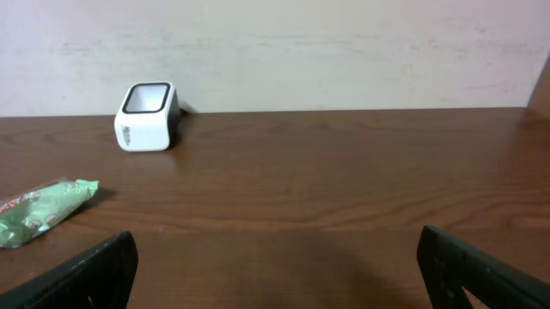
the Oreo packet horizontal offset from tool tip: Left 11 inches.
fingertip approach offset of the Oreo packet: 7 inches.
